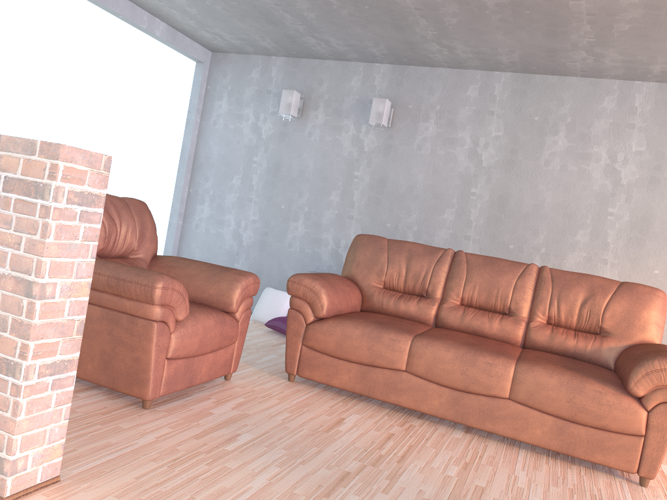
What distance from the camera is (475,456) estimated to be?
278cm

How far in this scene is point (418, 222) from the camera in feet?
16.3

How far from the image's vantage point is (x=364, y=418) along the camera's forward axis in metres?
3.04

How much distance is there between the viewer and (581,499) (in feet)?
8.17

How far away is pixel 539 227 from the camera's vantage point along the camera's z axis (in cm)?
462

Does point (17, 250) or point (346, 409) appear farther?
point (346, 409)

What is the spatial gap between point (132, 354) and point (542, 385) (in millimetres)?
1999

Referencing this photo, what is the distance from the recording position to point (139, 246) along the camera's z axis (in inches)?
129

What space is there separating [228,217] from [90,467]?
3828 millimetres

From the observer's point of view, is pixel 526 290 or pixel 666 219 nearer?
pixel 526 290

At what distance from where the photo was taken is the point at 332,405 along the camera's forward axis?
10.4 feet

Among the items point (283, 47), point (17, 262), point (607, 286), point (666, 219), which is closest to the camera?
point (17, 262)

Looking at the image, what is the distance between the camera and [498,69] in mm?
4704

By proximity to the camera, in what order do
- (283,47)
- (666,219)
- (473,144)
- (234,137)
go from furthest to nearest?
(234,137) → (283,47) → (473,144) → (666,219)

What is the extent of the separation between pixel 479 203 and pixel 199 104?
2925mm

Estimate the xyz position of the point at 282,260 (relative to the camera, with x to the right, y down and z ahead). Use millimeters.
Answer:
(-481, 95, 5435)

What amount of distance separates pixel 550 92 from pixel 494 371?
8.64 ft

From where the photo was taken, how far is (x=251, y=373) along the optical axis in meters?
3.51

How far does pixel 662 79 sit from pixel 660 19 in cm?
110

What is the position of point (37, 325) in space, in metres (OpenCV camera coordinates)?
(-0.86, 0.22, 1.67)

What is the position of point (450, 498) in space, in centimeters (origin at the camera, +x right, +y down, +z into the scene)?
(46, 97, 227)

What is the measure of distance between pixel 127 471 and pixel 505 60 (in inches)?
154

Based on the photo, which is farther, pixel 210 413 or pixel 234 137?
pixel 234 137
